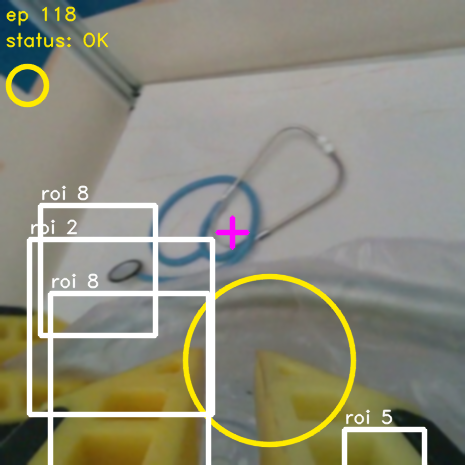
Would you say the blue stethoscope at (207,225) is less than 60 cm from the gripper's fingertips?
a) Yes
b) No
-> a) Yes
